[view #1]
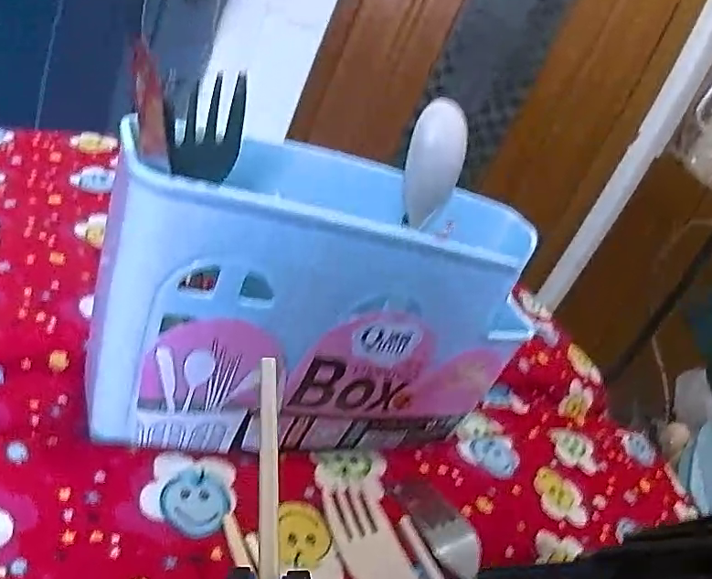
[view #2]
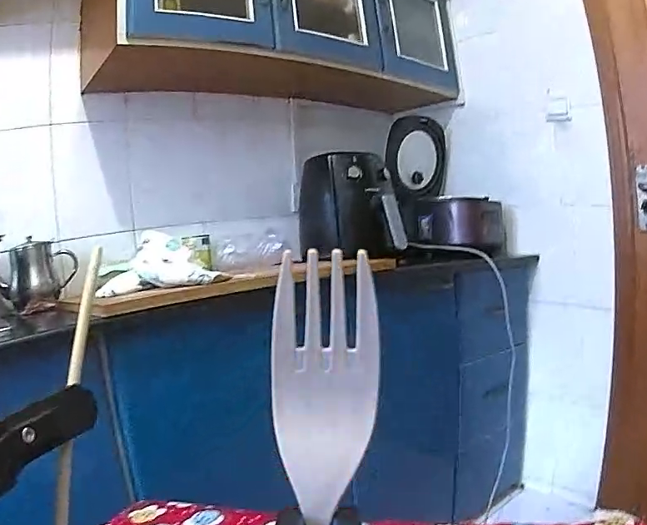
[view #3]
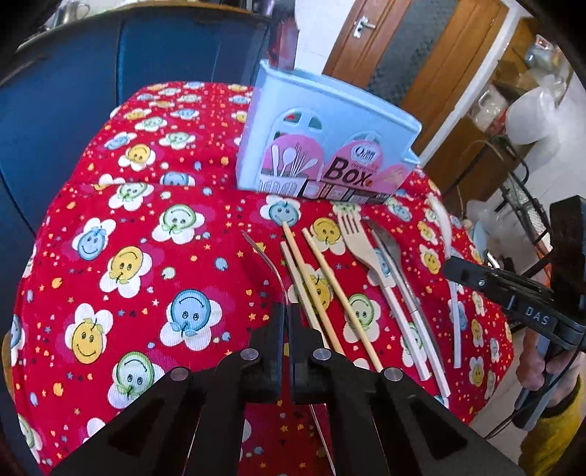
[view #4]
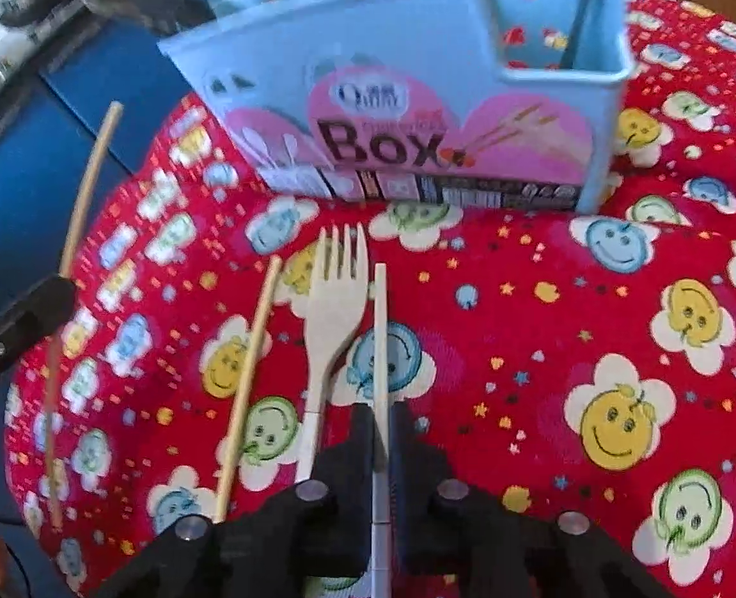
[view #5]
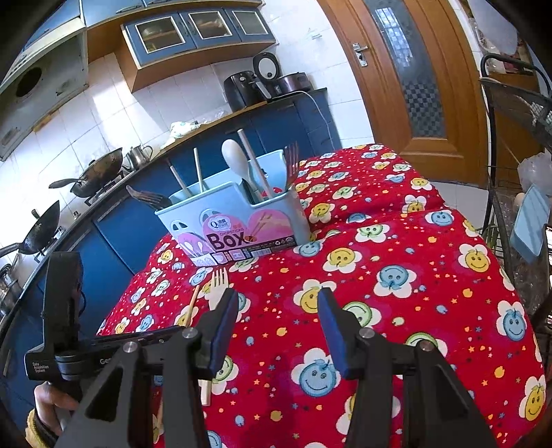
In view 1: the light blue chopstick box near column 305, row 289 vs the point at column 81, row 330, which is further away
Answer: Comparing the light blue chopstick box near column 305, row 289 with the point at column 81, row 330, the object at greater depth is the point at column 81, row 330.
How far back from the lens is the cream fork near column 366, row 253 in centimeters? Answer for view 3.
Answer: The range from the camera to the cream fork near column 366, row 253 is 18.8 centimeters.
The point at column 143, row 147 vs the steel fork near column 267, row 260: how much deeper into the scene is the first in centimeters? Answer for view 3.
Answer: The range offset of the point at column 143, row 147 beyond the steel fork near column 267, row 260 is 2.8 centimeters.
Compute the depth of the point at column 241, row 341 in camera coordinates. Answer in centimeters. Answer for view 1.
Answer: The distance from the camera to the point at column 241, row 341 is 18.5 centimeters.
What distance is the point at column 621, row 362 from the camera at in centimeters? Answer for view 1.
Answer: In camera coordinates, the point at column 621, row 362 has a depth of 69.5 centimeters.
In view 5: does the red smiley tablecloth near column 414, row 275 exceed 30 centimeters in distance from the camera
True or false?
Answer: false
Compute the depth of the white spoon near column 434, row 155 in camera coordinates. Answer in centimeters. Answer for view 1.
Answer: The distance between the lens and the white spoon near column 434, row 155 is 23.8 centimeters.
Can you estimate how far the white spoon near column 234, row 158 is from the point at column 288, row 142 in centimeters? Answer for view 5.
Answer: The Euclidean distance from the point at column 288, row 142 to the white spoon near column 234, row 158 measures 100.4 centimeters.
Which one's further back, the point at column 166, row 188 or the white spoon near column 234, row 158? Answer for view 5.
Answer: Looking at the point at column 166, row 188 and the white spoon near column 234, row 158, the one further back is the point at column 166, row 188.
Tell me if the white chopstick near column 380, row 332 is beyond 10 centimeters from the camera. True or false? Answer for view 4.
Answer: true
